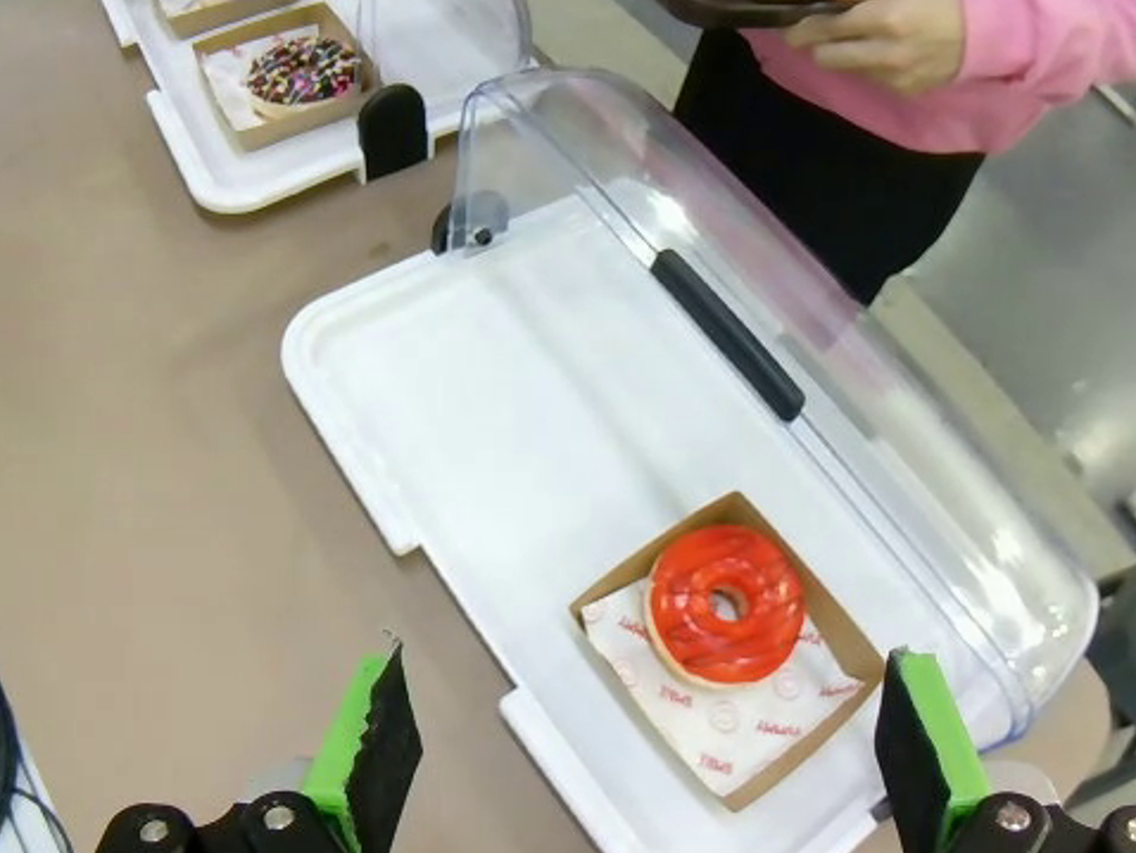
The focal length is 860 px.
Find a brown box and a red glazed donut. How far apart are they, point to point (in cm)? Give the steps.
Brown box: at (852, 647), depth ≈ 48.4 cm
Red glazed donut: at (709, 647), depth ≈ 46.1 cm
Offset in the image plane ≈ 8.7 cm
Depth offset = 48.4 − 46.1 = 2.3 cm
Distance = √(offset in the image plane² + depth offset²) = √(8.7² + 2.3²) = 9.0 cm
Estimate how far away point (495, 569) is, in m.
0.488
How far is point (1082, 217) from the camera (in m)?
2.329
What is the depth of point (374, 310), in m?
0.543
